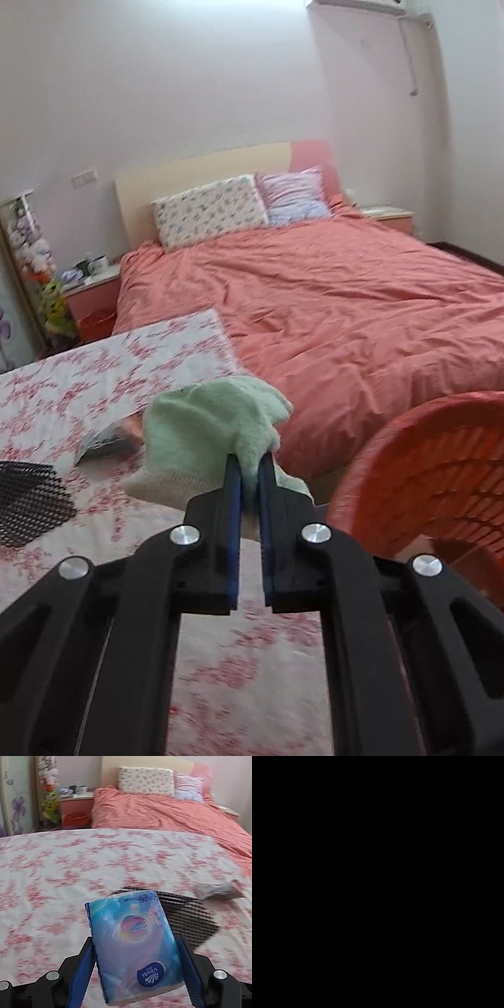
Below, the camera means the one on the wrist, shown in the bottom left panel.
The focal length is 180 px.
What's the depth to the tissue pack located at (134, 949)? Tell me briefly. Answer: The z-distance from the camera to the tissue pack located at (134, 949) is 105 millimetres.
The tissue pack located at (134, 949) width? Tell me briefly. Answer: The width across the tissue pack located at (134, 949) works out to 52 millimetres.
